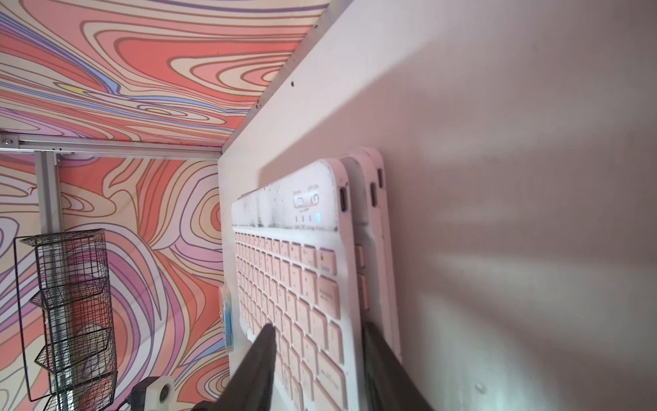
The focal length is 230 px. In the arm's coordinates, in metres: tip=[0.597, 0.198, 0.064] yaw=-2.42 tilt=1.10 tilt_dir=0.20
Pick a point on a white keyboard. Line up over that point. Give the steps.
White keyboard: pixel (297, 290)
Where the gripper would land: (342, 328)
Error right in the image ≈ -0.045 m
Error up in the image ≈ 0.001 m
Image right, in the arm's axes = (cos(yaw), sin(yaw)) = (cos(-2.42), sin(-2.42)) = (-0.751, -0.661)
Image up, in the arm's axes = (-sin(yaw), cos(yaw)) = (0.661, -0.751)
Move = error right · image right + error up · image up = -0.045 · (-0.751, -0.661) + 0.001 · (0.661, -0.751) = (0.034, 0.029) m
Goal = tip + move = (0.597, 0.198) + (0.034, 0.029) = (0.631, 0.227) m
Distance to move = √(0.034² + 0.029²) = 0.045 m
Lined up to begin with (within 0.02 m)? 0.045 ≥ 0.02, so no
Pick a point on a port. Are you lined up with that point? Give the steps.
Port: pixel (343, 189)
Where the gripper would land: (342, 328)
Error right in the image ≈ -0.001 m
Error up in the image ≈ 0.057 m
Image right, in the arm's axes = (cos(yaw), sin(yaw)) = (cos(-2.42), sin(-2.42)) = (-0.751, -0.661)
Image up, in the arm's axes = (-sin(yaw), cos(yaw)) = (0.661, -0.751)
Move = error right · image right + error up · image up = -0.001 · (-0.751, -0.661) + 0.057 · (0.661, -0.751) = (0.038, -0.042) m
Goal = tip + move = (0.597, 0.198) + (0.038, -0.042) = (0.635, 0.156) m
Distance to move = √(0.038² + (-0.042)²) = 0.057 m
Lined up (within 0.02 m)? 0.057 ≥ 0.02, so no
